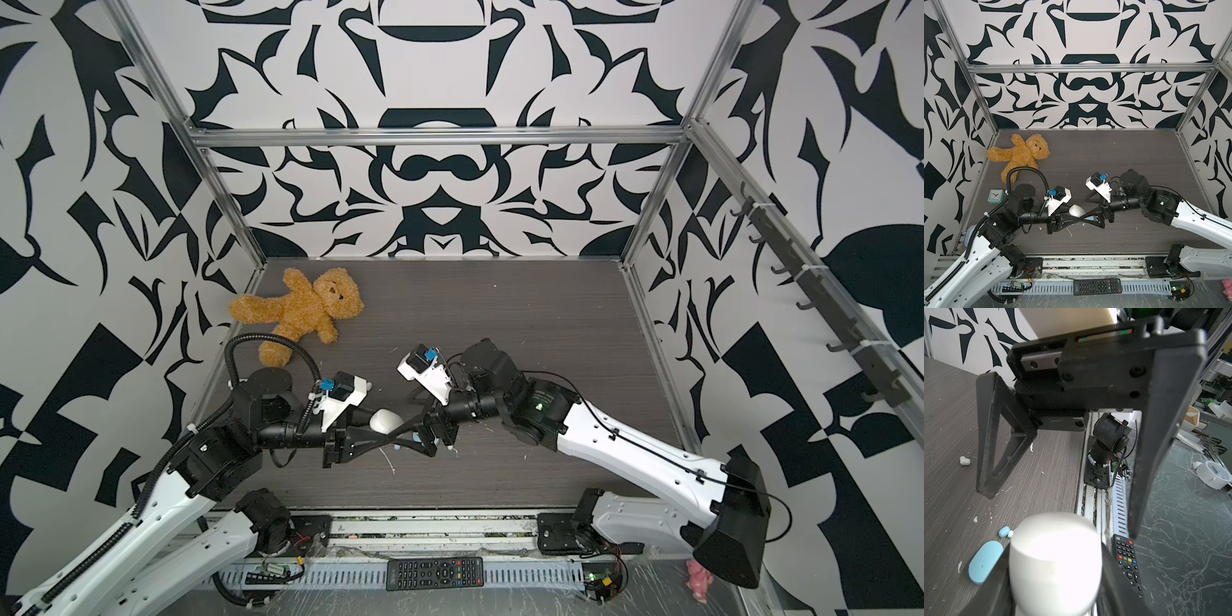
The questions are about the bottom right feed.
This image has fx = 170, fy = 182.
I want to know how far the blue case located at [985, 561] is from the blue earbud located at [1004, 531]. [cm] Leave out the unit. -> 5.7
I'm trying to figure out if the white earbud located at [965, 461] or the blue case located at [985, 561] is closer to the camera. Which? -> blue case
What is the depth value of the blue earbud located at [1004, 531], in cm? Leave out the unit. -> 30.9
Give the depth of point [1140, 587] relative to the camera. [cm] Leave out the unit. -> 33.3
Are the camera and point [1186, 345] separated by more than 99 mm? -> No.
